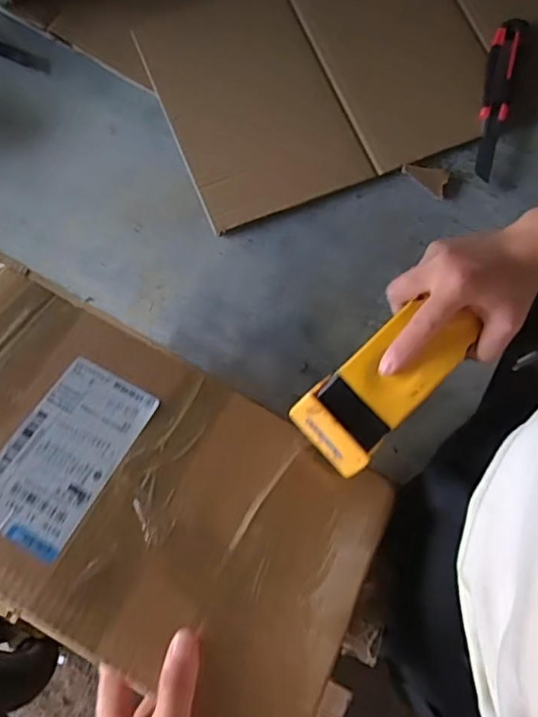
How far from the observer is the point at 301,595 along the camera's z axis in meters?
0.397

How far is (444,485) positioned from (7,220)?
1.687 feet

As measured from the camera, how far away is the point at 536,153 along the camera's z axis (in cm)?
62.2

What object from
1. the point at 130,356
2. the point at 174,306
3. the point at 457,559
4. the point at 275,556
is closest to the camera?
the point at 457,559

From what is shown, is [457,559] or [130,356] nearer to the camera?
[457,559]

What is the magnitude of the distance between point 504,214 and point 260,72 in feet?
1.090

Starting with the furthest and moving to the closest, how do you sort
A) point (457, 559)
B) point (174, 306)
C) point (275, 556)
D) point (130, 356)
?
point (174, 306), point (130, 356), point (275, 556), point (457, 559)

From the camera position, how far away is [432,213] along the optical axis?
61.1 centimetres

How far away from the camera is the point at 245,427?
0.422m

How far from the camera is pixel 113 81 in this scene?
0.628 meters

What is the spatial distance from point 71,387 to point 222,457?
128 mm

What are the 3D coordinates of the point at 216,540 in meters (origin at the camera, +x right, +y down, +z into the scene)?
(-0.036, 0.123, 0.403)

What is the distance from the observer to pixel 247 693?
1.239ft

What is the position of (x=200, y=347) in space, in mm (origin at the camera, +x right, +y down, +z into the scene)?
(-72, -16, 586)

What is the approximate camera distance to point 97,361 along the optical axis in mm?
445

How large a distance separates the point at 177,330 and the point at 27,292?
0.166 meters

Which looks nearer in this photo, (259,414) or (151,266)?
(259,414)

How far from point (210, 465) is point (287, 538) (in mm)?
75

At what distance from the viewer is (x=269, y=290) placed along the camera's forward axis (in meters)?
0.595

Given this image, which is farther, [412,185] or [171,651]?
[412,185]

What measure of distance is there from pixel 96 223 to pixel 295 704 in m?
0.478

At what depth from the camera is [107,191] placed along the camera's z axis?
1.998 ft

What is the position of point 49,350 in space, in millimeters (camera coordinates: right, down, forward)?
(-173, -9, 442)
